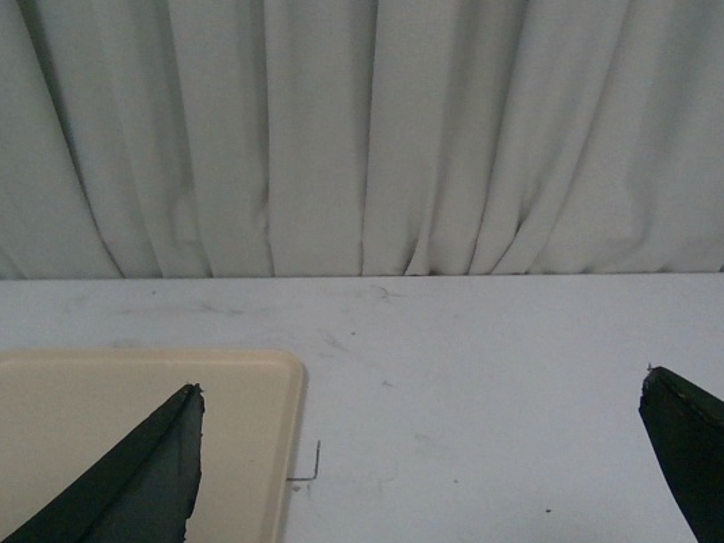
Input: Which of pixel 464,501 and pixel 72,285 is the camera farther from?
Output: pixel 72,285
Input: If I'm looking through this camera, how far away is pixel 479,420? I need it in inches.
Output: 17.3 in
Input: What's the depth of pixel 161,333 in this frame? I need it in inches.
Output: 21.2 in
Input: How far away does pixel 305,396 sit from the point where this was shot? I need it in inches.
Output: 18.3 in
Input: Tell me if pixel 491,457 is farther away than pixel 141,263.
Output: no
